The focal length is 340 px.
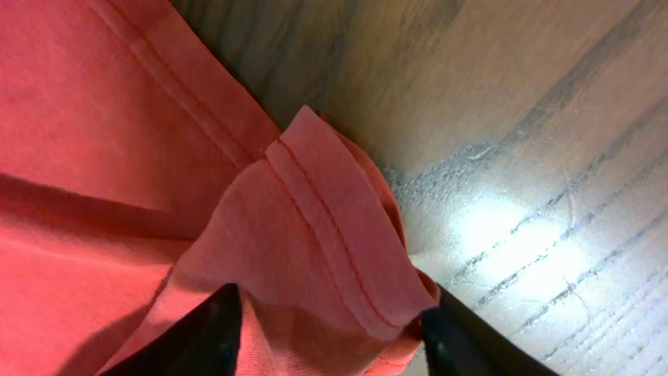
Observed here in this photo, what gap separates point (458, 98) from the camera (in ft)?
0.316

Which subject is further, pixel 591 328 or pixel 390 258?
pixel 591 328

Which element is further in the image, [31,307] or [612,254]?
[31,307]

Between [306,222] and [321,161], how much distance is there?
0.017 metres

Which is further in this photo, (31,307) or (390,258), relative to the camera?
(31,307)

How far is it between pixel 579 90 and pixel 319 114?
7.3 centimetres

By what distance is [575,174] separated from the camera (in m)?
0.100

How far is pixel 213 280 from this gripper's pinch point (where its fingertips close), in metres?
0.034

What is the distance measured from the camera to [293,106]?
0.101 metres

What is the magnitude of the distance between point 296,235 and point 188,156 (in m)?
0.048

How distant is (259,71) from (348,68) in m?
0.026

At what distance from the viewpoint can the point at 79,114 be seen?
10.8 cm

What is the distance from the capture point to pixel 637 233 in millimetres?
104

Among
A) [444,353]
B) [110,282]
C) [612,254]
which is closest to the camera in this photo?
[444,353]

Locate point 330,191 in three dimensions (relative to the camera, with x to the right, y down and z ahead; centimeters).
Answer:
(0.0, 0.1, 8.9)

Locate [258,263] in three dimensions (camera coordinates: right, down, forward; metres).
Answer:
(-0.020, 0.021, 0.092)

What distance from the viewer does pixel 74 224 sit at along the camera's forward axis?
12.0cm

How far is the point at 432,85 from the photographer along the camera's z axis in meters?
0.096

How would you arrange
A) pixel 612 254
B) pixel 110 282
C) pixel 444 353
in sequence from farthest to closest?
pixel 110 282 → pixel 612 254 → pixel 444 353

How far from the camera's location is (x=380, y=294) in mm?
86

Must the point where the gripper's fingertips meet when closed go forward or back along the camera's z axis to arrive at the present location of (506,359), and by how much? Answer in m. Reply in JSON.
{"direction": "back", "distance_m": 0.038}

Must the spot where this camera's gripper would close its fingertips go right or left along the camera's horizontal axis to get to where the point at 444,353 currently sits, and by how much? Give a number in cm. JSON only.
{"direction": "right", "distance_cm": 2.7}

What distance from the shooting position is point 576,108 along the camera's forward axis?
0.095 meters

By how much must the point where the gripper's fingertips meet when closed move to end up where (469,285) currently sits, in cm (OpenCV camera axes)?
(4.7, -0.1, 2.0)

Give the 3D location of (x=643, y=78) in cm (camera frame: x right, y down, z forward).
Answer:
(8.5, -2.9, 9.1)

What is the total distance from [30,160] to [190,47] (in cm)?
7.0

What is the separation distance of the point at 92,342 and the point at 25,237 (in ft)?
0.161
